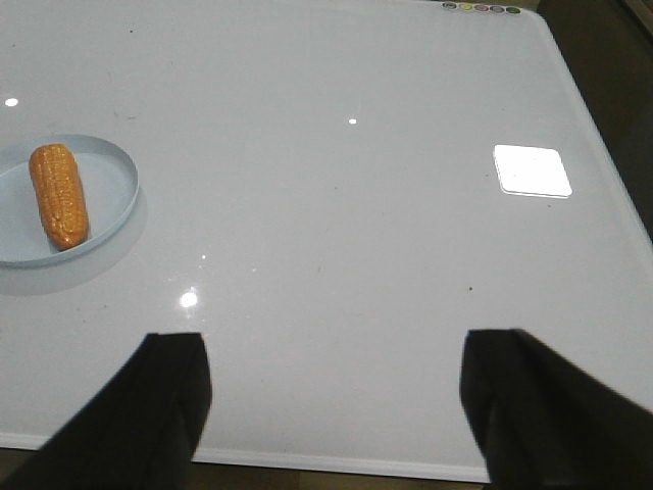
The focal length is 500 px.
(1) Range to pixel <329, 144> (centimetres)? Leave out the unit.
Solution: 63
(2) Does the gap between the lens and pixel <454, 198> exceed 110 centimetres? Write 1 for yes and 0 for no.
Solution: 0
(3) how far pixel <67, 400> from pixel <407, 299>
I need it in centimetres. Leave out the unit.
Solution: 30
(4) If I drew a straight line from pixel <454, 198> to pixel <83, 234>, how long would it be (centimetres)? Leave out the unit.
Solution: 39
